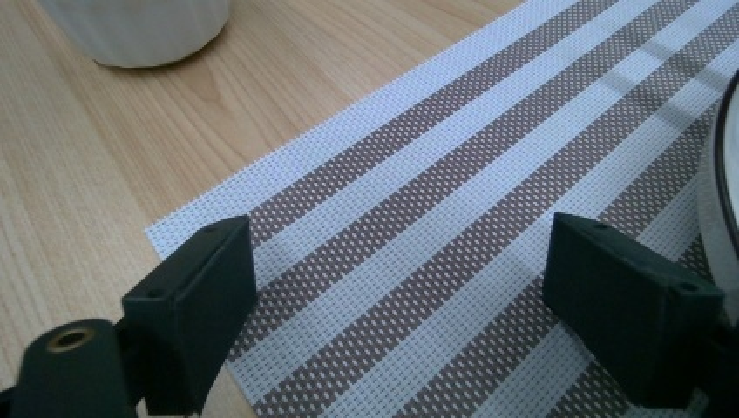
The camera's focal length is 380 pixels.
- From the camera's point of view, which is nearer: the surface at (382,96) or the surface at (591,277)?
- the surface at (591,277)
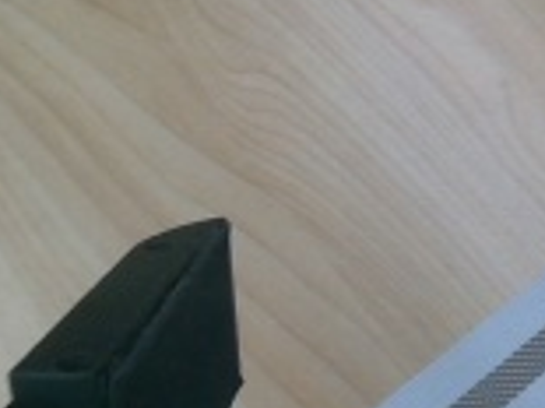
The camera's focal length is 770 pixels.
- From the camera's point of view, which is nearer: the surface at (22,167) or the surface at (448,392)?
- the surface at (448,392)
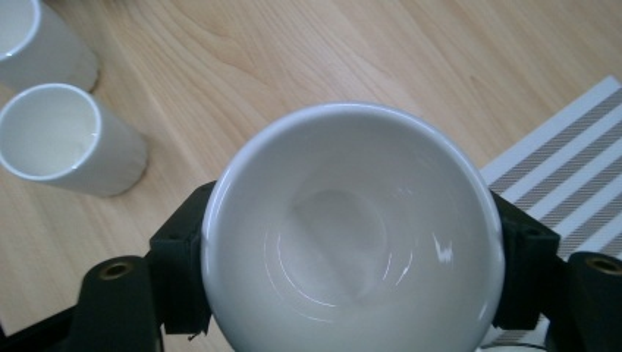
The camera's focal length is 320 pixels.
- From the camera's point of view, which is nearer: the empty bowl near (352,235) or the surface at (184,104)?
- the empty bowl near (352,235)
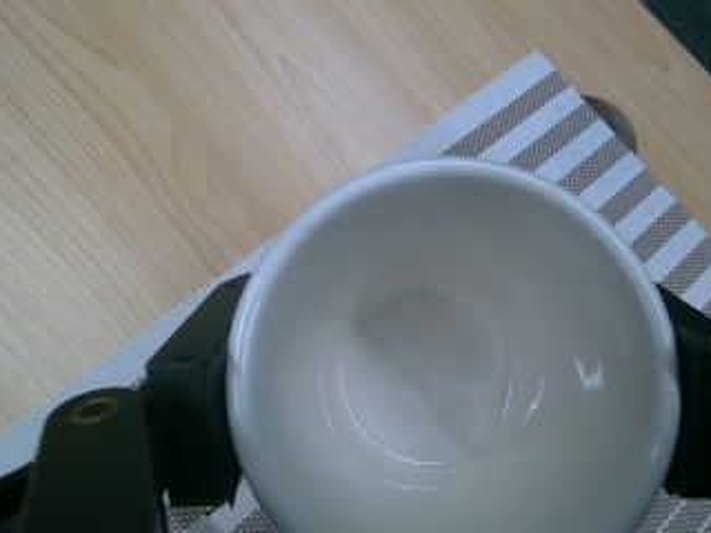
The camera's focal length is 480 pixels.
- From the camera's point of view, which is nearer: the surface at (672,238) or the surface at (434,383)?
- the surface at (434,383)
